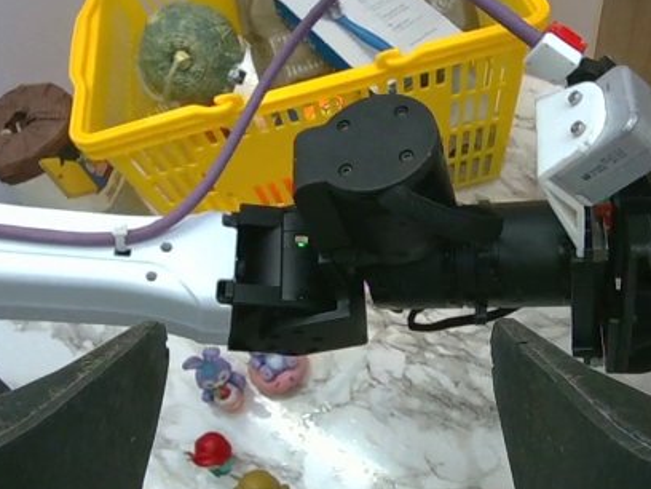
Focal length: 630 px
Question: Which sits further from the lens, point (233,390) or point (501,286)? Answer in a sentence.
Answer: That's point (233,390).

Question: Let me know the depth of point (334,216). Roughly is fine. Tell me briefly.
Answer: Close to 29 centimeters.

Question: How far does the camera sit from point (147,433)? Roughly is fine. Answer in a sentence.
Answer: I'd say 14 centimeters.

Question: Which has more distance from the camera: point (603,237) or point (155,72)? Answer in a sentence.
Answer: That's point (155,72).

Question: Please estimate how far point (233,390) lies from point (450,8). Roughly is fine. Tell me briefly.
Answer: 47 centimeters

